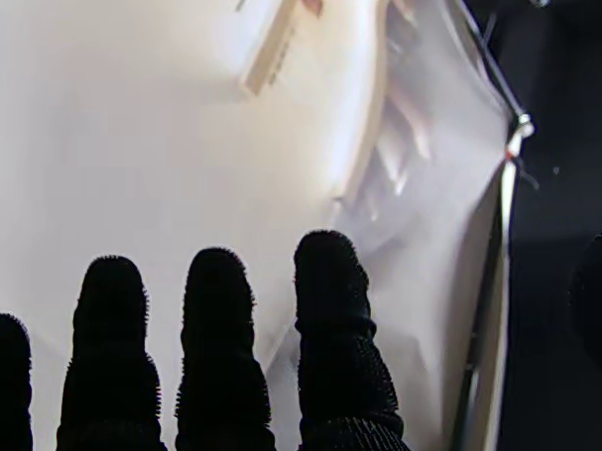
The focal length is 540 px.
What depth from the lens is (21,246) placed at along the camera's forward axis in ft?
1.322

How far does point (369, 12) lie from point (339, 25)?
0.322ft

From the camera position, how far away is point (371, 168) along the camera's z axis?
0.711 m

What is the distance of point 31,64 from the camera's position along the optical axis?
1.407ft

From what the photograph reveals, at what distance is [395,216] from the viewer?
2.453ft

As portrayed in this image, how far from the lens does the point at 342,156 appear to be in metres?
0.677

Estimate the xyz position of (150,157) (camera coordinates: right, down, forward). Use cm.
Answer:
(-14.1, -6.4, 49.1)

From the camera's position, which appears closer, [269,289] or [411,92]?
[269,289]

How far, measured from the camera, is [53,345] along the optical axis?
40.5cm

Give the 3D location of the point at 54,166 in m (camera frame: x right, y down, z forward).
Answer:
(-0.204, -0.049, 0.429)

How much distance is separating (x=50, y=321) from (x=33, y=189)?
10.4 cm

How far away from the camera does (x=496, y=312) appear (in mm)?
1013

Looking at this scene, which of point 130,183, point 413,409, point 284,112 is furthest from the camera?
point 413,409

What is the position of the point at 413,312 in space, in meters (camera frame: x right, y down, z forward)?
(0.162, 0.126, 0.835)

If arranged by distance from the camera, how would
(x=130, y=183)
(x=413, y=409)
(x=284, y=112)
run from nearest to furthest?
(x=130, y=183), (x=284, y=112), (x=413, y=409)

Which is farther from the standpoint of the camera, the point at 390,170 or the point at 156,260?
the point at 390,170

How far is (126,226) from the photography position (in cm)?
46.2

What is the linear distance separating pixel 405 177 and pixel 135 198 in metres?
0.424

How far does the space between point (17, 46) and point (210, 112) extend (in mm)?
192

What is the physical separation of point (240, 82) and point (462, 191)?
532 millimetres

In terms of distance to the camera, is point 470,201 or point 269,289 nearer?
point 269,289

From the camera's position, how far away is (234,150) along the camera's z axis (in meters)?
0.555

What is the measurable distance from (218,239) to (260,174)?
0.091m
